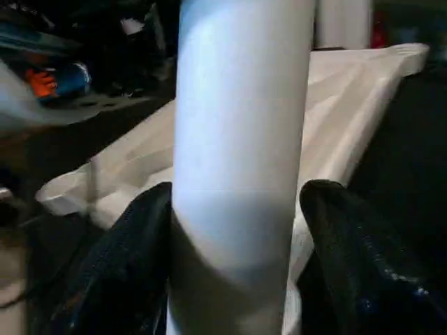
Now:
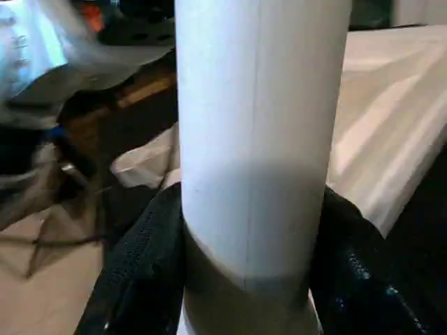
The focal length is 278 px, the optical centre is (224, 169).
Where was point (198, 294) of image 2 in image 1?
on the gripper
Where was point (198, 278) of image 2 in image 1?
on the gripper
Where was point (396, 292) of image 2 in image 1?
on the gripper
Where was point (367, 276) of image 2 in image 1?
on the gripper
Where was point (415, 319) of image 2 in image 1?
on the gripper
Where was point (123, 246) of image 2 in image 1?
on the gripper
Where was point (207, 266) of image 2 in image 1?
on the gripper
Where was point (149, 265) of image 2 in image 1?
on the gripper
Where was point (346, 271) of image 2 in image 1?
on the gripper
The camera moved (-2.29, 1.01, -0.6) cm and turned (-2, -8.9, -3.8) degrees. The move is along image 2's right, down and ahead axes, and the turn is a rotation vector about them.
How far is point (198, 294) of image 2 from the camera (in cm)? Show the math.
In image 1: it moves with the camera, so can't triangulate
Depth ≈ 8.1 cm
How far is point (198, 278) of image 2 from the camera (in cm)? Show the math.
In image 1: it moves with the camera, so can't triangulate
Depth ≈ 7.9 cm
